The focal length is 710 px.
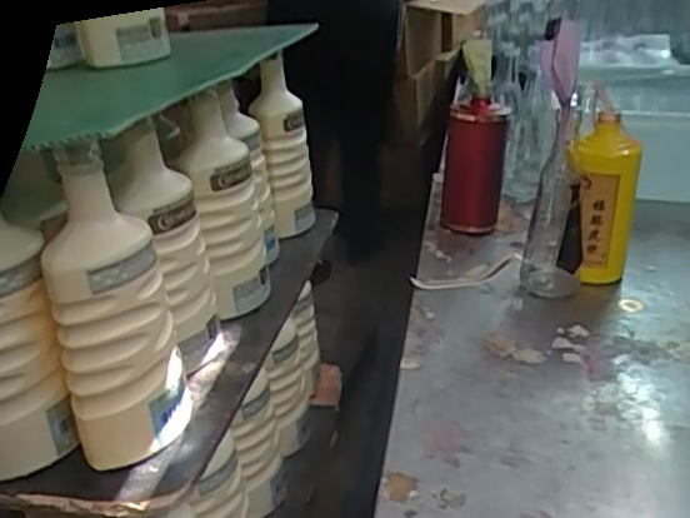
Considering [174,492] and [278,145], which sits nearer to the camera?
[174,492]

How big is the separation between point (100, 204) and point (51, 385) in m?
0.147

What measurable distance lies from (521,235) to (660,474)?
0.430 m

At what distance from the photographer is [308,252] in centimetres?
89.0

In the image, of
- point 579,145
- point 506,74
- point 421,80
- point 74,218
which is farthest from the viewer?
point 421,80

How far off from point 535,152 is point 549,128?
90 mm

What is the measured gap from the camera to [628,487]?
1.794ft

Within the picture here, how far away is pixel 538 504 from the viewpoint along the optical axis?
52.7cm

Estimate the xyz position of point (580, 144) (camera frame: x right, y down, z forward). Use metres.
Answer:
(0.245, -0.119, 0.734)

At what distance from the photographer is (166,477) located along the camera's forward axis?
20.91 inches

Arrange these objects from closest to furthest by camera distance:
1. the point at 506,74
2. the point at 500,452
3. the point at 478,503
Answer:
the point at 478,503 → the point at 500,452 → the point at 506,74

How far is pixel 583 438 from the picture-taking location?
0.602 m

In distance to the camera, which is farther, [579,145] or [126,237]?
[579,145]

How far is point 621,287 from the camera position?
83.6cm

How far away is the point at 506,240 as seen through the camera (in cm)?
93.9

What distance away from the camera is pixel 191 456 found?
557 millimetres

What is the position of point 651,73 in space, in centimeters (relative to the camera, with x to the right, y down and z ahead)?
(46.1, -27.9, 106.2)

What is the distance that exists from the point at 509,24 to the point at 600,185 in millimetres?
546

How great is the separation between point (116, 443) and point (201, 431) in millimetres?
73

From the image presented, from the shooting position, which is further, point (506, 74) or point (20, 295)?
point (506, 74)

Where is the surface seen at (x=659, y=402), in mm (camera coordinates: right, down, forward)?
(288, 131, 647)

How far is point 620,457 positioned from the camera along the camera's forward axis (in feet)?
1.907

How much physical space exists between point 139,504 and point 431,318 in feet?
1.207
